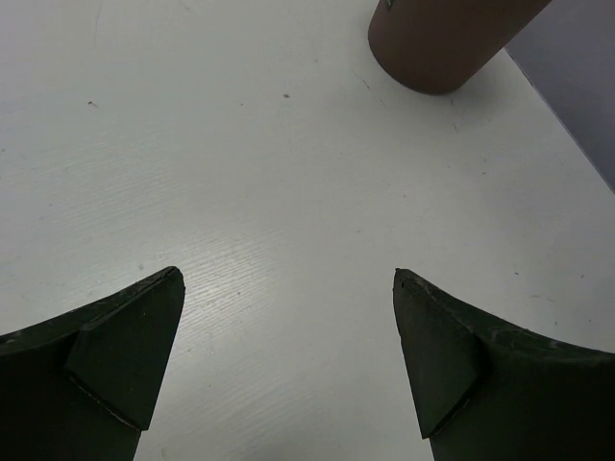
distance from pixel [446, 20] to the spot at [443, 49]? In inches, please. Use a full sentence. The direct distance between pixel [446, 20] and the spot at [443, 49] works out to 1.4 inches.
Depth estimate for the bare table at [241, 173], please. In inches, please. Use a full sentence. Measured from the camera, the bare table at [241, 173] is 15.4 inches away.
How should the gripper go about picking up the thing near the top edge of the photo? Close the fingers gently around its sides and lift it slowly, keeping it upright in case something is inside.
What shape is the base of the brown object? Its base looks rounded, with a smoothly curved lower edge.
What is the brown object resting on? It is resting on the pale, scuffed flat surface.
